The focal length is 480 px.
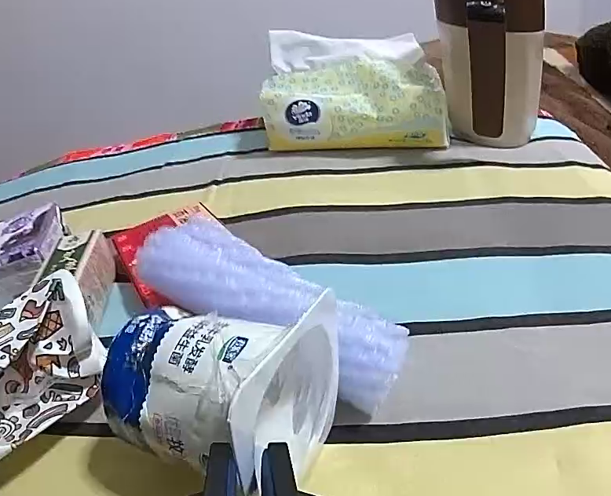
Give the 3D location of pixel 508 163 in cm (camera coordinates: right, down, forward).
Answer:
(14.3, -6.4, 31.9)

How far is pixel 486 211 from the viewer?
0.271 m

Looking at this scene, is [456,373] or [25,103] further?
[25,103]

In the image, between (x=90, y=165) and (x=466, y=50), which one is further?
(x=90, y=165)

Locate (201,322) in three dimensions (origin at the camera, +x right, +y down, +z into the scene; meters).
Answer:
(-0.030, 0.021, 0.136)

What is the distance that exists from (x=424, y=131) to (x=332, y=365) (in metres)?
0.230

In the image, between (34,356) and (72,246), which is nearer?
(34,356)

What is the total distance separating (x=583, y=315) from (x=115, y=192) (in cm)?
32.8

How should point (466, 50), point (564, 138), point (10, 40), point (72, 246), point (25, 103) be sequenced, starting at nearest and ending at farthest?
point (72, 246) < point (466, 50) < point (564, 138) < point (10, 40) < point (25, 103)

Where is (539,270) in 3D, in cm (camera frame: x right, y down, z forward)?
(11.9, 0.7, 22.5)

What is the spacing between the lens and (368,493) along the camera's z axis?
14.4cm

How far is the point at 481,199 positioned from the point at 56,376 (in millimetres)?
249

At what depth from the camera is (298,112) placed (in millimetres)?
337

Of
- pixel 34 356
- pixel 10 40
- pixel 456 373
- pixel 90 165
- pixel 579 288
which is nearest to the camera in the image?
pixel 34 356

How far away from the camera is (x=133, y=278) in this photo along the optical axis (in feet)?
0.768

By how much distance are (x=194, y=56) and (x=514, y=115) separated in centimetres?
105.2

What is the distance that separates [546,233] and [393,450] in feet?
0.530

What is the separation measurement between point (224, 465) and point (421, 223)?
0.199 m

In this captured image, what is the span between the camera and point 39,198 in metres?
0.386

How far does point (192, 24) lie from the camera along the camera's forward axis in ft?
3.736

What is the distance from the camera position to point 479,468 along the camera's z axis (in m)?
0.146

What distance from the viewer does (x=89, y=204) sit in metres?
0.353

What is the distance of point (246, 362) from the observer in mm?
121
